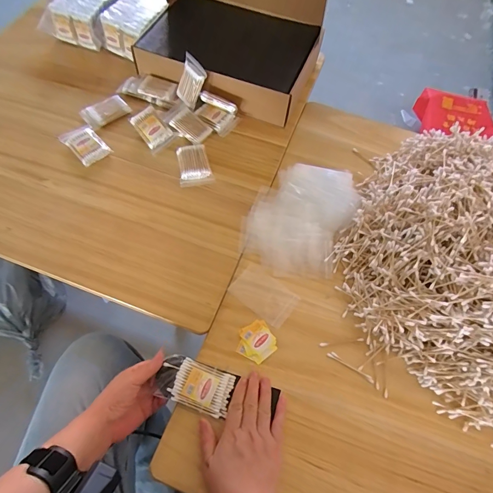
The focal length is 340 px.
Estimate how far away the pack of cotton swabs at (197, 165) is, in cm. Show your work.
Endpoints: (191, 145), (196, 185)
Actual span ~ 8.0 cm
Span in the image = sqrt((196 - 191)**2 + (185 - 145)**2) = 40 px
Distance from the camera = focal length * actual span / span in the image = 340 * 8.0 / 40 = 68.0 cm
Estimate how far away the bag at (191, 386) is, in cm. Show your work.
Endpoints: (158, 371), (230, 399)
Actual span ~ 11.0 cm
Span in the image = sqrt((230 - 158)**2 + (399 - 371)**2) = 77 px
Distance from the camera = focal length * actual span / span in the image = 340 * 11.0 / 77 = 48.6 cm
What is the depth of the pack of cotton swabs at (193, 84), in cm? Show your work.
Endpoints: (187, 51), (193, 109)
Actual span ~ 12.0 cm
Span in the image = sqrt((193 - 187)**2 + (109 - 51)**2) = 58 px
Distance from the camera = focal length * actual span / span in the image = 340 * 12.0 / 58 = 70.3 cm
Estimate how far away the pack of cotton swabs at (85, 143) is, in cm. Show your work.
Endpoints: (72, 130), (100, 160)
Actual span ~ 8.2 cm
Span in the image = sqrt((100 - 72)**2 + (160 - 130)**2) = 41 px
Distance from the camera = focal length * actual span / span in the image = 340 * 8.2 / 41 = 68.0 cm
